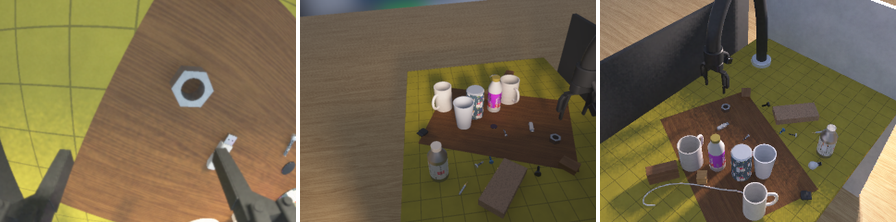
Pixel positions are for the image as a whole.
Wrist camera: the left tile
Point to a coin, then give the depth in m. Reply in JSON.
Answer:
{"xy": [288, 167], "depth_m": 0.239}

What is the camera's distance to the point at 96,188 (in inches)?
9.75

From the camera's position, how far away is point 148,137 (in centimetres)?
20.9

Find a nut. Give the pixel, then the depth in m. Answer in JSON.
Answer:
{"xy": [196, 95], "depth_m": 0.178}

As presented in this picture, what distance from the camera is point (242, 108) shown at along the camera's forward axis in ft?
0.637

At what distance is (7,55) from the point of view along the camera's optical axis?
0.162 metres

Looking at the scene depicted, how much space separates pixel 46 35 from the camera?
0.157 meters

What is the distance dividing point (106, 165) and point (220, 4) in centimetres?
20.5

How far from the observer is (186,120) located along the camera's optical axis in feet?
0.656

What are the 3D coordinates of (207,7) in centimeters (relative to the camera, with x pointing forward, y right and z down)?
(14.9, 5.0, -8.7)

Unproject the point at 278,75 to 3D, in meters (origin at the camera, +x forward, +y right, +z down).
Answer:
(0.176, 0.135, -0.039)

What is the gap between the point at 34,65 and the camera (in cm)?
16.9

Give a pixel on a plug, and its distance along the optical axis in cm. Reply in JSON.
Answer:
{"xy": [222, 143], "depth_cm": 20.5}

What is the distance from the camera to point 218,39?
6.39 inches
